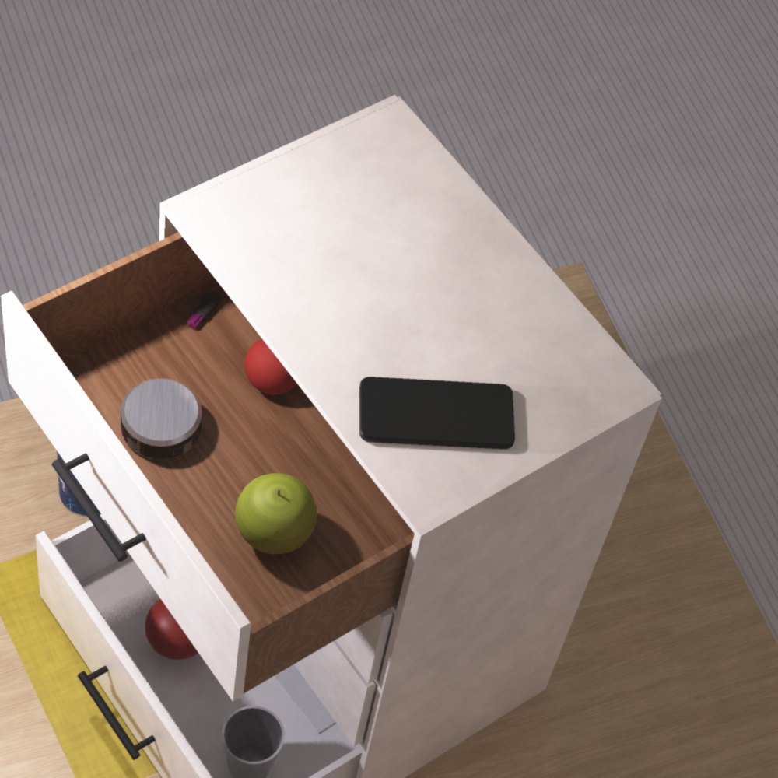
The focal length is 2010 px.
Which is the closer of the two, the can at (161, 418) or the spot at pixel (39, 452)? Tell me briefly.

The closer one is the can at (161, 418).

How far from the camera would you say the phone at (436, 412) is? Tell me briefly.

2.0 m.

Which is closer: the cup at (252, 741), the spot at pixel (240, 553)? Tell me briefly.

The spot at pixel (240, 553) is nearer.

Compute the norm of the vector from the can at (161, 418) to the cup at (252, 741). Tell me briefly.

Somewhere around 0.6 m.

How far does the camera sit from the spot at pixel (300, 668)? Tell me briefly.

Estimated at 2.4 m.

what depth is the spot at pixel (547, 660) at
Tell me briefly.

Around 2.5 m.

